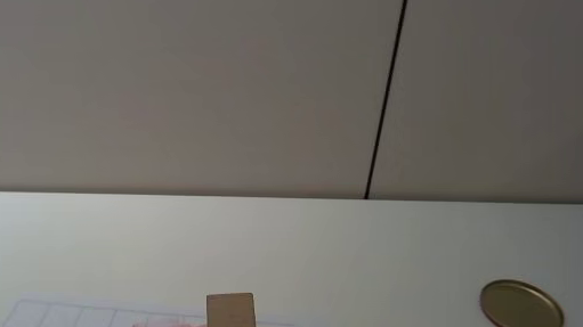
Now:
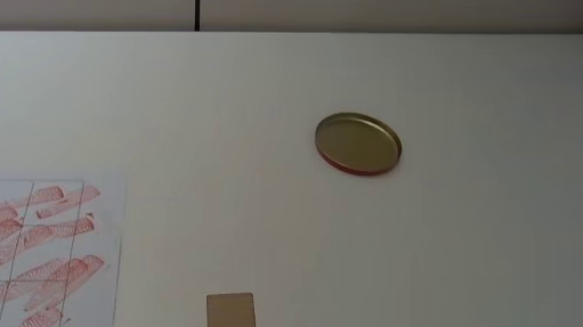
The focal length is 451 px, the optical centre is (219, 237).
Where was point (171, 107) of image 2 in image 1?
[355, 266]
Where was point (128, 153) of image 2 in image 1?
[325, 304]
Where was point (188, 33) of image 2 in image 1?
[363, 201]
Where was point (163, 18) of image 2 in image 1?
[341, 188]
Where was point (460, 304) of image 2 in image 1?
out of view
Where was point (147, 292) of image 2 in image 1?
out of view
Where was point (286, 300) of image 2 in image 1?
out of view
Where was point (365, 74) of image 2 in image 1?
[521, 243]
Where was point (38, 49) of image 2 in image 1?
[248, 212]
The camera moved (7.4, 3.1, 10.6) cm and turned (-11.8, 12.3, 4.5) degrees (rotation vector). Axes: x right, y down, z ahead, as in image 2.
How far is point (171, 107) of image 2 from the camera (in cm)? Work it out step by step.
In image 1: (355, 266)
Lens distortion: small
Corrected for the turn = (355, 266) rotated by (11.8, -12.3, -4.5) degrees = (253, 166)
Shift in x = 253 − 171 = 82 px
Pixels from centre = 253 − 219 = 34 px
Depth = (focal length × move right − pixels from centre × move ahead) / shift = (451 × 7.4 − 34 × 10.6) / 82 = (3337.4 − 360.4) / 82 = 2977 / 82 = 36.3 cm
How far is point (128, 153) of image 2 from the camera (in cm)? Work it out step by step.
In image 1: (325, 304)
Lens distortion: small
Corrected for the turn = (325, 304) rotated by (11.8, -12.3, -4.5) degrees = (227, 205)
Shift in x = 227 − 128 = 99 px
Pixels from centre = 227 − 219 = 8 px
Depth = (focal length × move right − pixels from centre × move ahead) / shift = (451 × 7.4 − 8 × 10.6) / 99 = (3337.4 − 84.8) / 99 = 3252.6 / 99 = 32.9 cm
